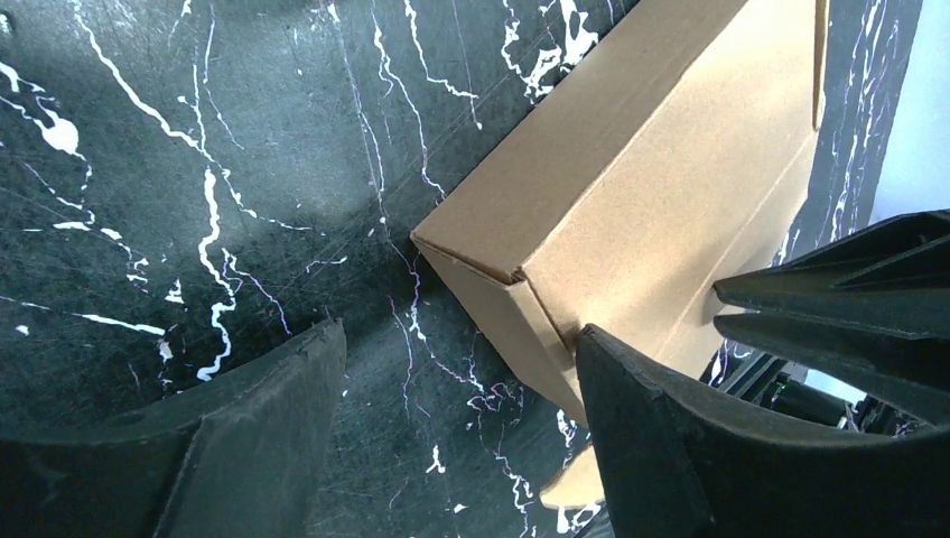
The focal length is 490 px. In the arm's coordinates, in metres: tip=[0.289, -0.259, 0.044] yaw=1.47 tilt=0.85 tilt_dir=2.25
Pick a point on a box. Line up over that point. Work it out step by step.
Box: at (631, 201)
Going straight down, the gripper lands at: (409, 305)
Offset right in the picture ≈ 0.047 m
Offset up in the picture ≈ 0.038 m
Picture right, in the arm's axes = (cos(yaw), sin(yaw)) = (cos(1.47), sin(1.47)) = (0.101, 0.995)
Picture up, in the arm's axes = (-sin(yaw), cos(yaw)) = (-0.995, 0.101)
Move = offset right * picture right + offset up * picture up = 0.047 * (0.101, 0.995) + 0.038 * (-0.995, 0.101) = (-0.033, 0.051) m
New position = tip + move = (0.289, -0.259) + (-0.033, 0.051) = (0.256, -0.208) m
Length of the move = sqrt((-0.033)^2 + 0.051^2) = 0.061 m
Lined up to begin with (within 0.02 m)? 0.061 >= 0.02, so no
